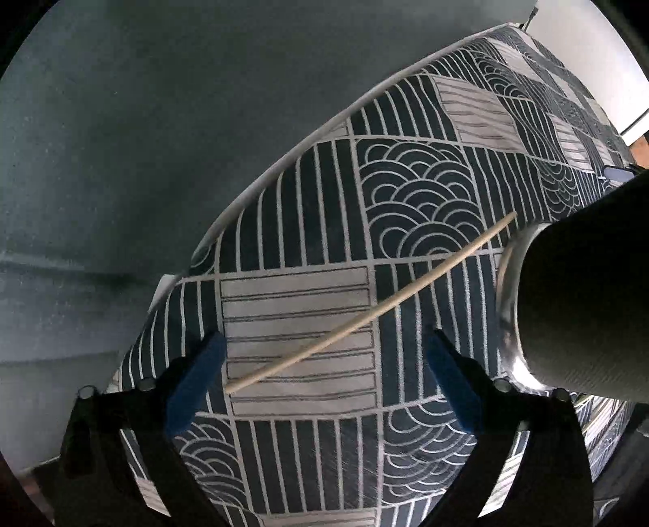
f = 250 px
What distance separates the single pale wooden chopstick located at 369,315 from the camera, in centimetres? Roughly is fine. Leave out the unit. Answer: 11
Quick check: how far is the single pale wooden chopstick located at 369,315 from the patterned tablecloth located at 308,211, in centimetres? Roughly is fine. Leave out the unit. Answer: 6
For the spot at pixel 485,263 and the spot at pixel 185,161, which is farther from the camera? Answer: spot at pixel 485,263
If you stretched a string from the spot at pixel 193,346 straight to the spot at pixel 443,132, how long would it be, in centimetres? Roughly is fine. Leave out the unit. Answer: 19
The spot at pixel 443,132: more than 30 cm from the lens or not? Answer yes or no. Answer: No
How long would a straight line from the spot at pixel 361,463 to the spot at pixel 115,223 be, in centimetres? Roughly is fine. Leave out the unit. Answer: 15
